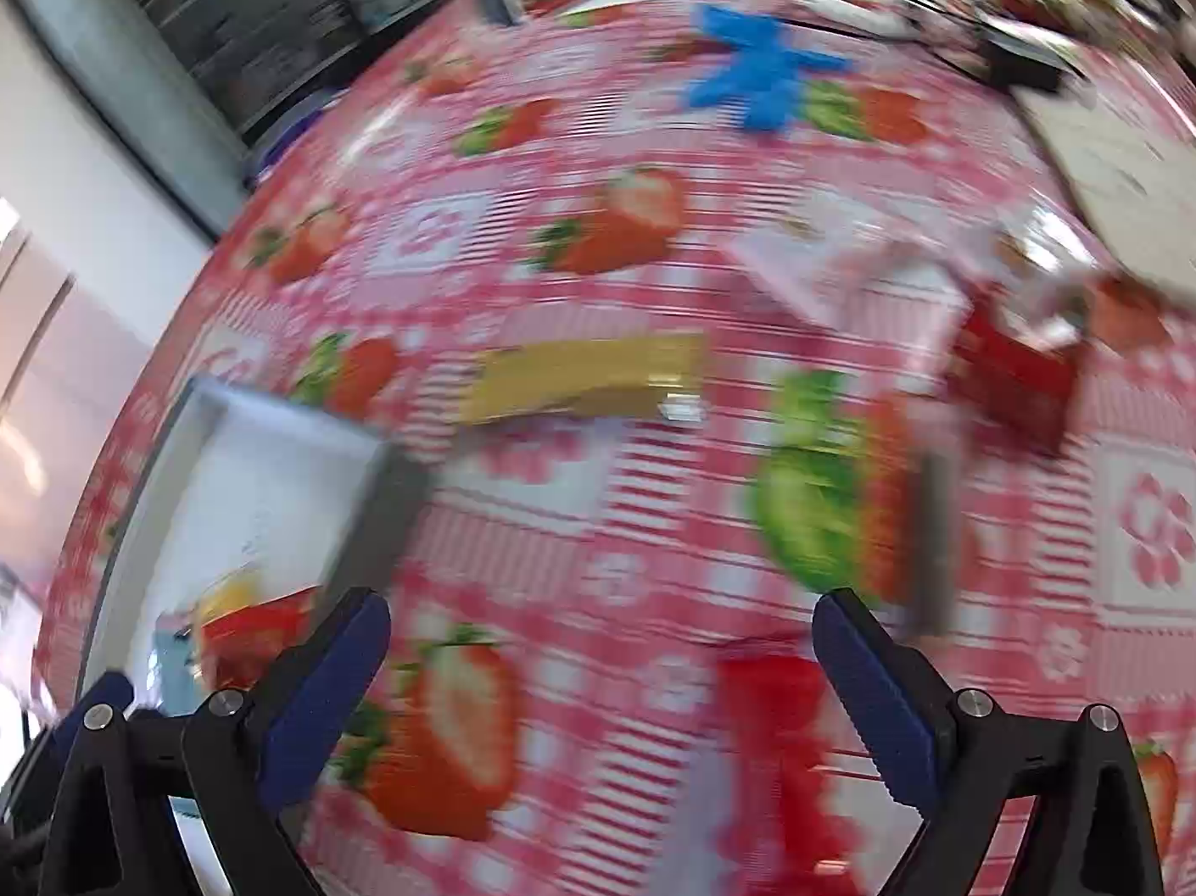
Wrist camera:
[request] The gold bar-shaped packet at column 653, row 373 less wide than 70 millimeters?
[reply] Yes.
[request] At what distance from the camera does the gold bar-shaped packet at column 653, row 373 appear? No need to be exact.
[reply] 18 centimeters.
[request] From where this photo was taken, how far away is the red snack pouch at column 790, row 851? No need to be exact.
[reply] 11 centimeters.
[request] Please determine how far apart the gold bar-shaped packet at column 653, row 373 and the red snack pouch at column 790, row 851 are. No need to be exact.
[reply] 17 centimeters.
